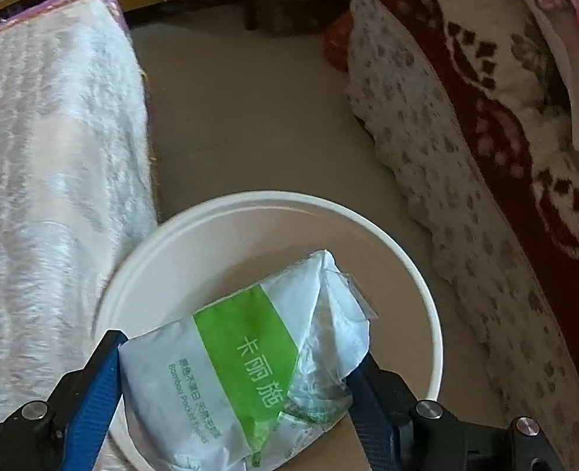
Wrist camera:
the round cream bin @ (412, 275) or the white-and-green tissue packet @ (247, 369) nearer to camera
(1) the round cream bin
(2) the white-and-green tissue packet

2

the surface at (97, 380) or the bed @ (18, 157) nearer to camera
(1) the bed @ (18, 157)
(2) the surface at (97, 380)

2

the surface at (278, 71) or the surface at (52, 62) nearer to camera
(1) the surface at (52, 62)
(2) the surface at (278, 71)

1

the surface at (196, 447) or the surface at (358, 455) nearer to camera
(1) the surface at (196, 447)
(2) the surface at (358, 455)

1

